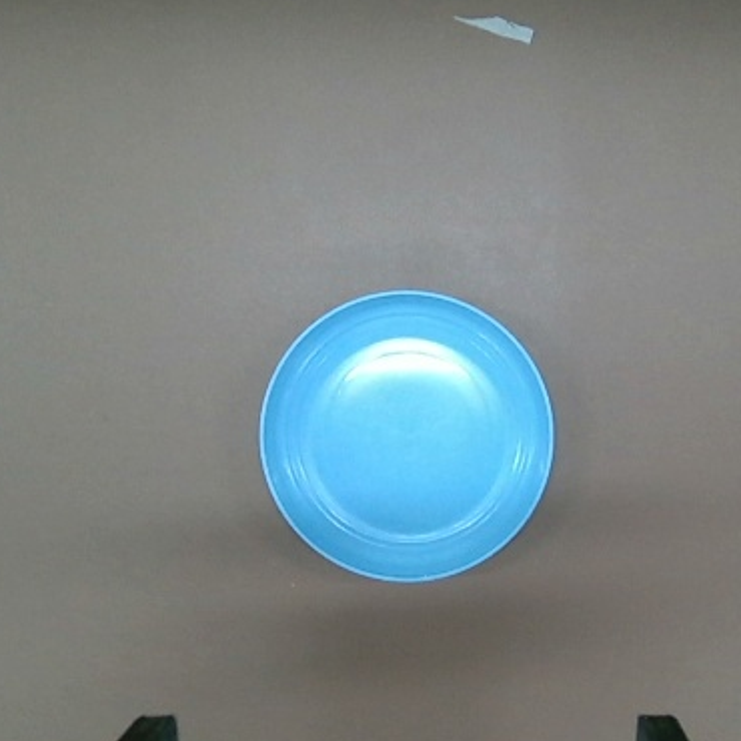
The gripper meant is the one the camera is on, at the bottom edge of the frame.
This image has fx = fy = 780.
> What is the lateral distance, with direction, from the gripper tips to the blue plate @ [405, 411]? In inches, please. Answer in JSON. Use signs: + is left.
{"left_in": 1.1}
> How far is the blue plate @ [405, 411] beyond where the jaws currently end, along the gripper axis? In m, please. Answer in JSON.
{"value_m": 0.382}
